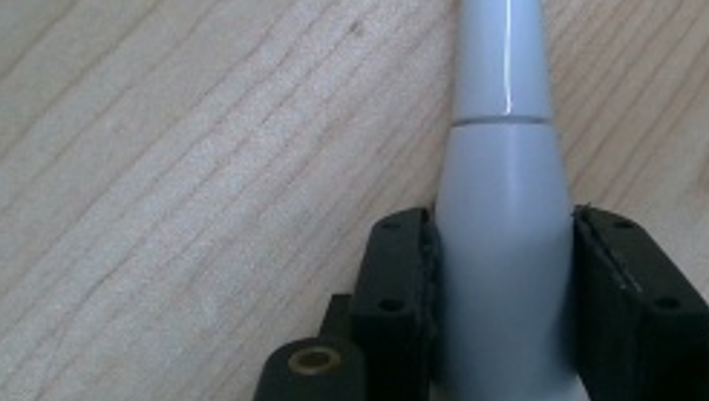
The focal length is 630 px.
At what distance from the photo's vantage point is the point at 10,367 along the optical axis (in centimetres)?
11.4

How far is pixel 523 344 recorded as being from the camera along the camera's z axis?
0.08m

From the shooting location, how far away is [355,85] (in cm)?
11.0

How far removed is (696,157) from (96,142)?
0.347ft

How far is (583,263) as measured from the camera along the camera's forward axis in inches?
3.31

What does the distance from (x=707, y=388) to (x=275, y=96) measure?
80 millimetres

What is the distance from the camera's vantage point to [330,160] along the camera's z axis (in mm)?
111

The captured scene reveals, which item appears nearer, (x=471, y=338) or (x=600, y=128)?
(x=471, y=338)

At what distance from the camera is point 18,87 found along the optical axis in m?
0.11

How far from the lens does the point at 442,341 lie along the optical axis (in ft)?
0.29

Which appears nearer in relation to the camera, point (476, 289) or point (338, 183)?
point (476, 289)

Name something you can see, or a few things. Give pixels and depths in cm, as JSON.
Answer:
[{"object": "toothbrush", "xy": [502, 53], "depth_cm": 8.6}]

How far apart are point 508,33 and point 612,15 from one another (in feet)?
0.11

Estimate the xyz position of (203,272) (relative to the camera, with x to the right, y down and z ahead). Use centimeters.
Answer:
(-2.6, 1.3, 11.2)

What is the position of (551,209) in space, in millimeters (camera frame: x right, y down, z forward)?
(28, 1, 85)

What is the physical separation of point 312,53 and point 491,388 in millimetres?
63

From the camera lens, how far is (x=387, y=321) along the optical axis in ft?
0.23
